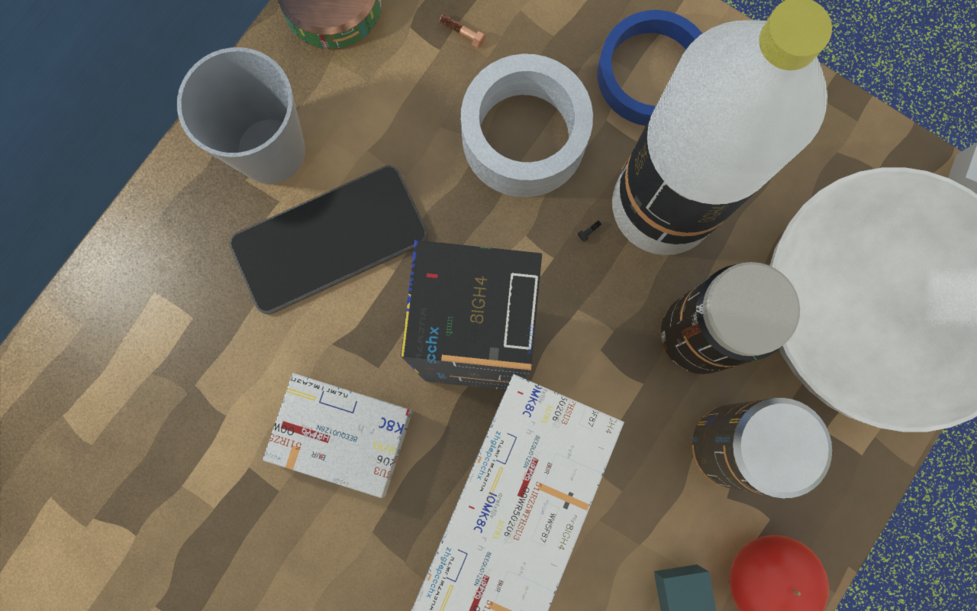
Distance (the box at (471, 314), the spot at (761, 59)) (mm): 203
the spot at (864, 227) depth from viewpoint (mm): 697
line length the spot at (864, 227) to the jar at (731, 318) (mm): 215
